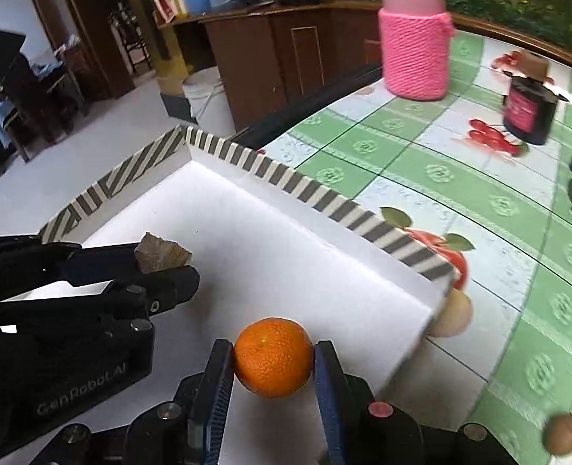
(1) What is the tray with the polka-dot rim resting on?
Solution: The tray's rim is striped rather than polka-dot, and it is resting on a green and white checked cloth.
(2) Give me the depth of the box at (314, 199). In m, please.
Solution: Its depth is about 0.185 meters.
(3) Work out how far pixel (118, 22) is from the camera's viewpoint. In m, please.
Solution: Roughly 3.134 meters from the viewpoint.
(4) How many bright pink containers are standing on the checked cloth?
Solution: There is one bright pink container on the cloth.
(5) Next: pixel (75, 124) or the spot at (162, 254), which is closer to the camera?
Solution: The spot at (162, 254) is closest.
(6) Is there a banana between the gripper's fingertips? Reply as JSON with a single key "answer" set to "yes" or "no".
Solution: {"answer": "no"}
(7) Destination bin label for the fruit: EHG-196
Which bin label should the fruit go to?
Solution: The fruit should go to the bin labelled EHG-196.
